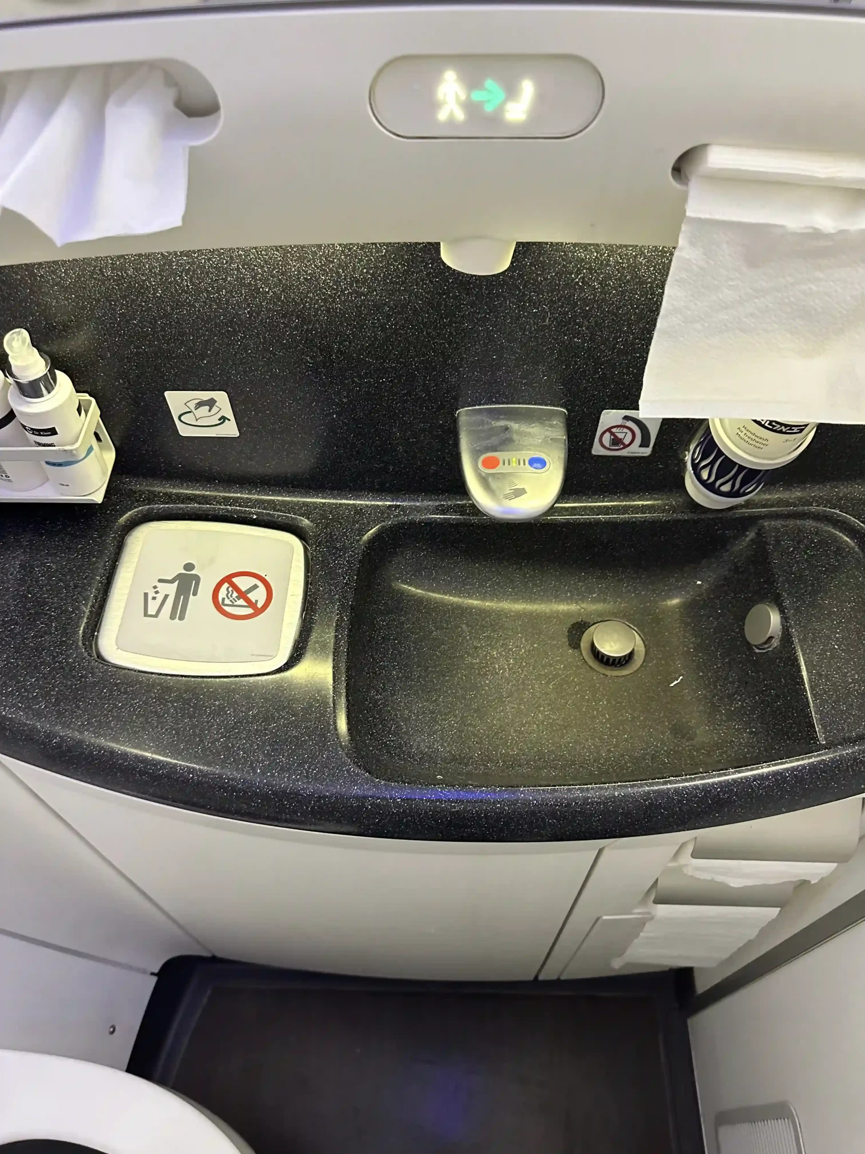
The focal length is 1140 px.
the automatic faucet sensor breadth (centimetres) ... 7.3
the sink basin span (centimetres) ... 38.9
the sink basin camera range (centimetres) ... 86.1
